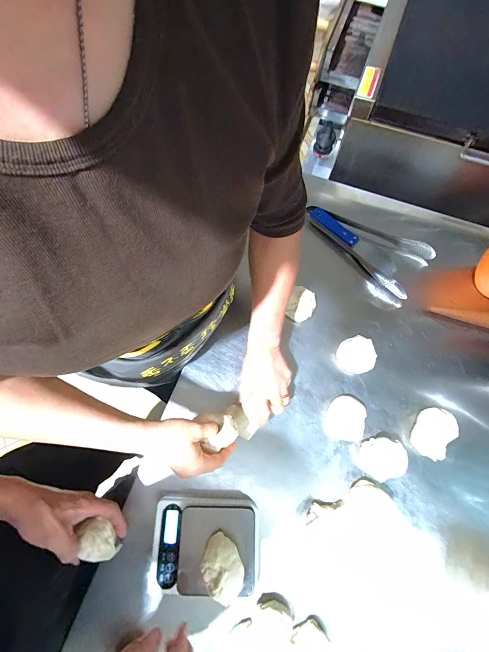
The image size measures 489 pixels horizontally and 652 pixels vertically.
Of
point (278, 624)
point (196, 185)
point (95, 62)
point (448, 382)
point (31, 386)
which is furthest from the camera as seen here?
point (448, 382)

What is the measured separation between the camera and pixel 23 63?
4.58 inches

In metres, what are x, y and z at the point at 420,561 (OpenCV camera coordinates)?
(0.306, 0.408, 0.485)

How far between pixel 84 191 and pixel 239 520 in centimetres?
51.4

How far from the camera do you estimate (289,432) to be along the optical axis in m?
0.525

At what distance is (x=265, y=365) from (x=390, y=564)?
1.337 ft

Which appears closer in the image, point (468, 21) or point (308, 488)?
point (308, 488)

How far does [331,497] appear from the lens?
505mm

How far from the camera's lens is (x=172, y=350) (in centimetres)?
42.9

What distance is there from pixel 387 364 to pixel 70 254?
57.3cm

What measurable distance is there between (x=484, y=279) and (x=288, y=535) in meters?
0.620

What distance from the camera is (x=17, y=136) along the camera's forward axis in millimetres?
128

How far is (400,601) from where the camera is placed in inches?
18.73

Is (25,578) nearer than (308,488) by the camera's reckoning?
Yes

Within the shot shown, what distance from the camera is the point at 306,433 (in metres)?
0.525

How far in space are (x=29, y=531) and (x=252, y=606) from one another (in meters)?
0.358

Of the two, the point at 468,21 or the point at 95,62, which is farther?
the point at 468,21

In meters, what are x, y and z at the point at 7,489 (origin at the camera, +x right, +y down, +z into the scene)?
(-0.305, 0.210, 0.360)

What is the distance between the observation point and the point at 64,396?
32.8cm

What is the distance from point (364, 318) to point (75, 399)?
53.1 centimetres

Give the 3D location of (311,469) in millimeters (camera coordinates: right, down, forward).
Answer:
(122, 263, 512)

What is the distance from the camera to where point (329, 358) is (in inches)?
22.12

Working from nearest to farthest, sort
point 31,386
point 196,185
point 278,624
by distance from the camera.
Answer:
point 196,185, point 31,386, point 278,624
